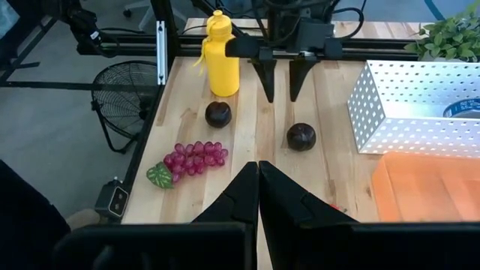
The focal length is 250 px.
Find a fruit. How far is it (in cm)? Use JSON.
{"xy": [300, 135], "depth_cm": 46.7}
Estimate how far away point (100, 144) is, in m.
1.526
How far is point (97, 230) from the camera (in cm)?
3.4
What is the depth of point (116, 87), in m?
1.167
